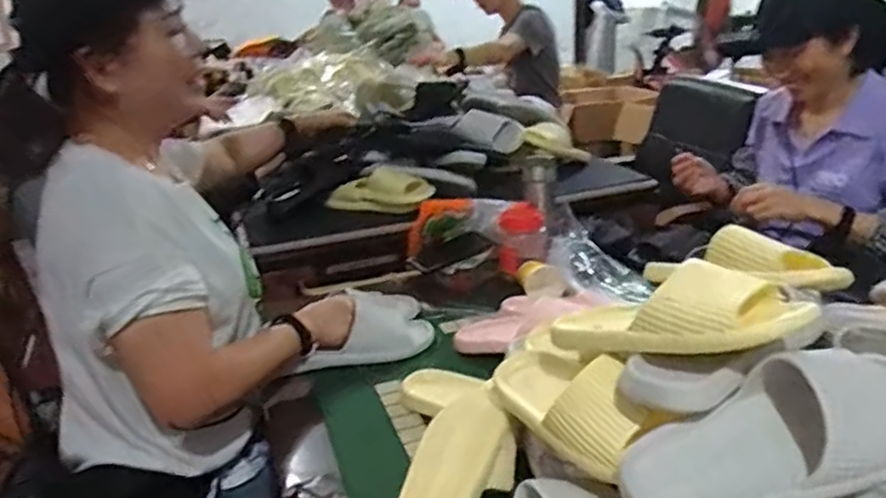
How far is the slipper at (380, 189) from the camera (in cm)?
139.4
